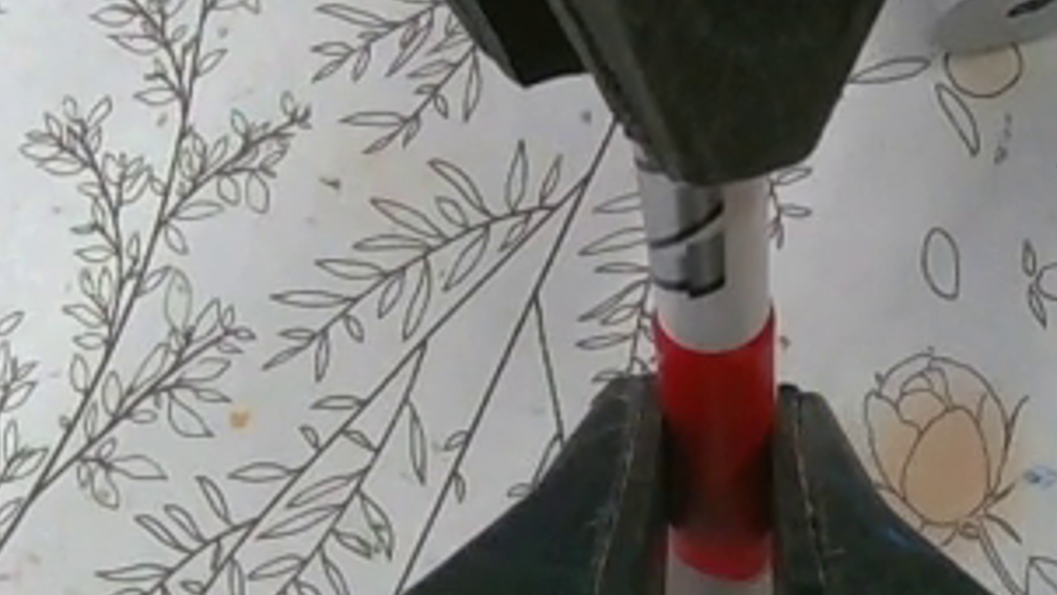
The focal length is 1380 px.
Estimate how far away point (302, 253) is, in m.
0.16
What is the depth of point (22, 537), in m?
0.16
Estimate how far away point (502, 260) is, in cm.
16.3
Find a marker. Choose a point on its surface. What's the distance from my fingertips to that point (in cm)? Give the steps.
Where the fingertips would meet: at (722, 417), depth ≈ 14.9 cm
Marker: at (712, 316), depth ≈ 11.6 cm
Forward = object depth − fingertip depth = 11.6 − 14.9 = -3.3 cm
Right of the fingertips ≈ -0.1 cm
Down from the fingertips ≈ -1.2 cm
Total distance = √(forward² + right² + down²) = √((-3.3)² + (-0.1)² + (-1.2)²) = 3.5 cm
